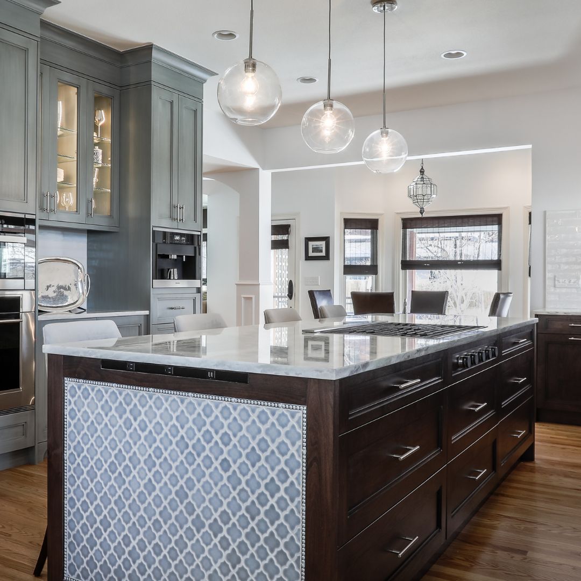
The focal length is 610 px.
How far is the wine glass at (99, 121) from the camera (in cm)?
448.0
